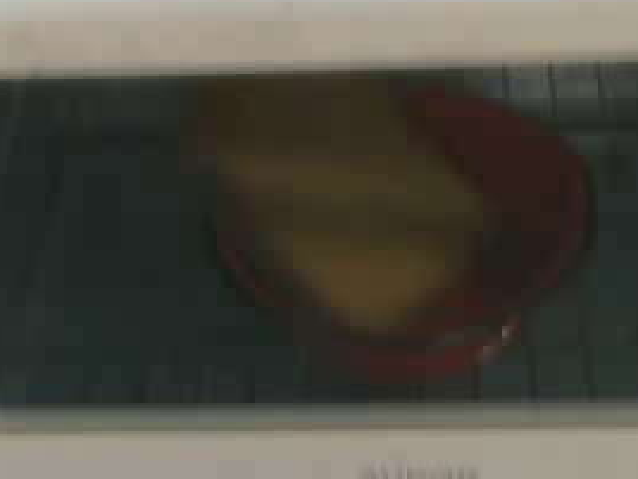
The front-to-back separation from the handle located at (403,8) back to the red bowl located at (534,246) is 130 mm.
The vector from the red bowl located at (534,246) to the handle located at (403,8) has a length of 152 mm.
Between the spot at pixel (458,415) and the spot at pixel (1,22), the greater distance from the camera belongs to the spot at pixel (458,415).
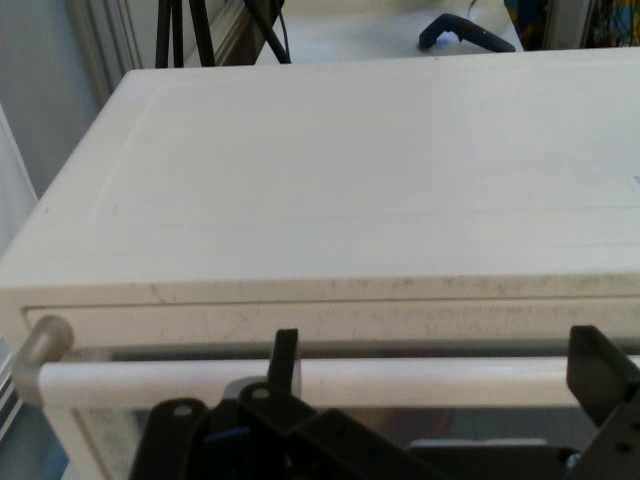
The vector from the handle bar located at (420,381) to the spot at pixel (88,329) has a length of 189 mm.
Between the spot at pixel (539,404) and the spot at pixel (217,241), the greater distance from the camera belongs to the spot at pixel (217,241).
